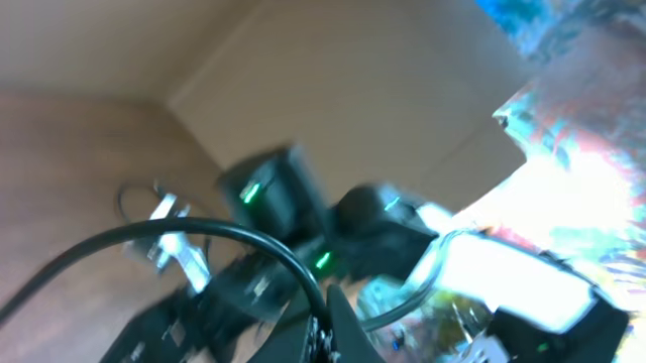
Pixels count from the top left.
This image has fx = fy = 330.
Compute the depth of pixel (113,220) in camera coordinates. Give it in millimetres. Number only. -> 527
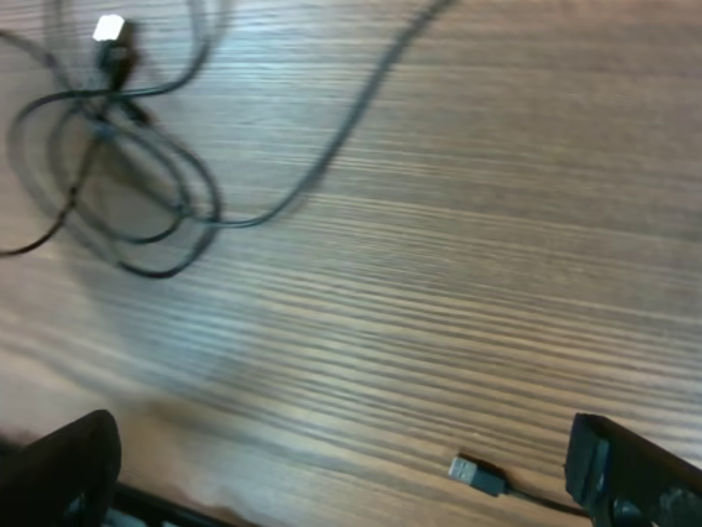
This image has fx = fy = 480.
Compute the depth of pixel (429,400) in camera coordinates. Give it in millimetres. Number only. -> 272
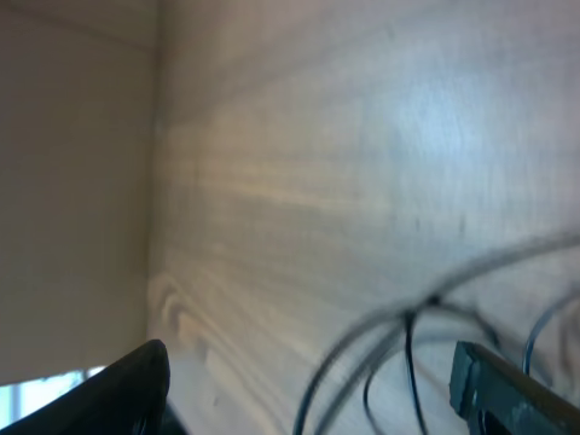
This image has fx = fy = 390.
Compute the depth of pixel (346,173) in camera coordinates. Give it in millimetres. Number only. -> 343
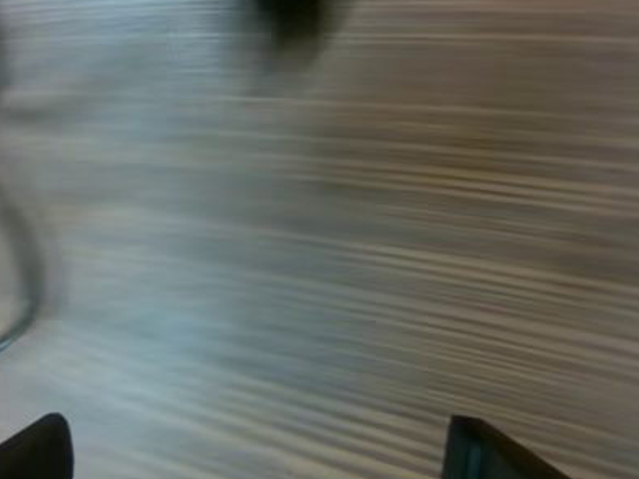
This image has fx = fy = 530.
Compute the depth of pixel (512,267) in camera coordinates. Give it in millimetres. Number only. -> 125
